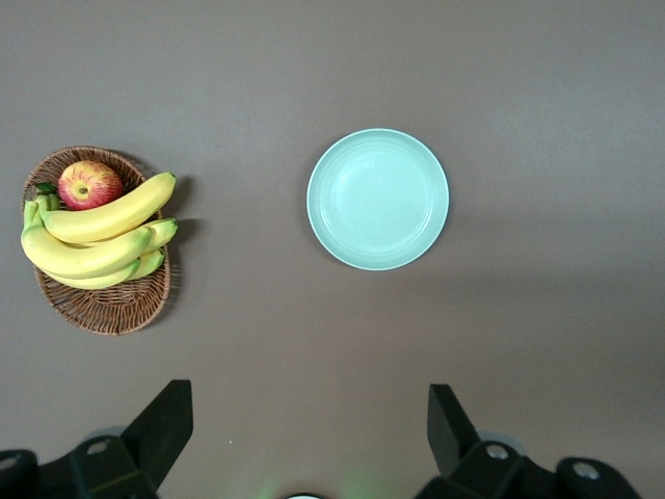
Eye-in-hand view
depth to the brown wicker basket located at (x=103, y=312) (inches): 24.5
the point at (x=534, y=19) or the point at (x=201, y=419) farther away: point at (x=201, y=419)
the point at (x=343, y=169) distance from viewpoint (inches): 22.8
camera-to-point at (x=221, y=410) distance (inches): 26.4
